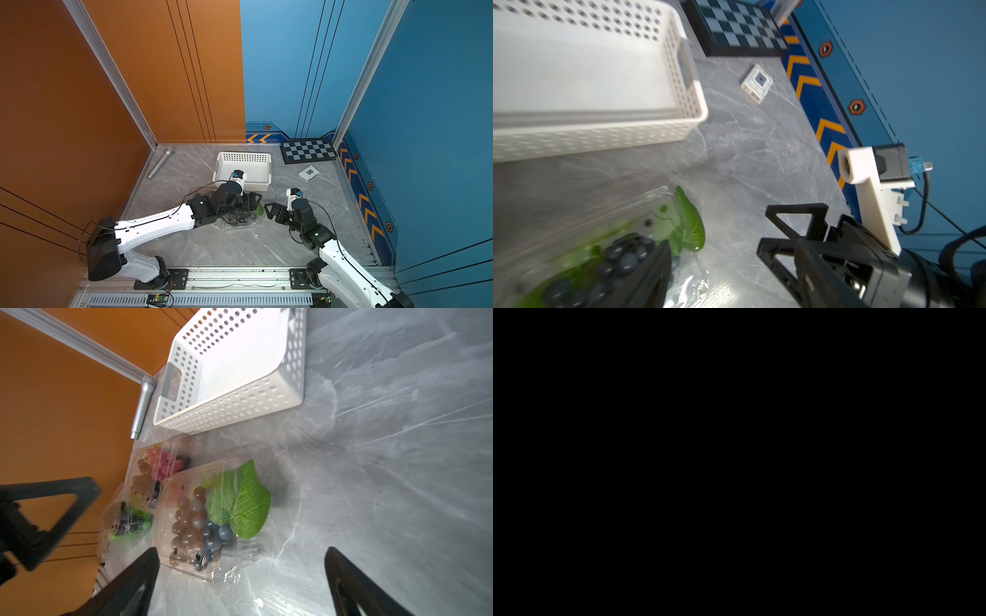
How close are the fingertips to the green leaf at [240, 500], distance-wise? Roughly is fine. 0.10 m.
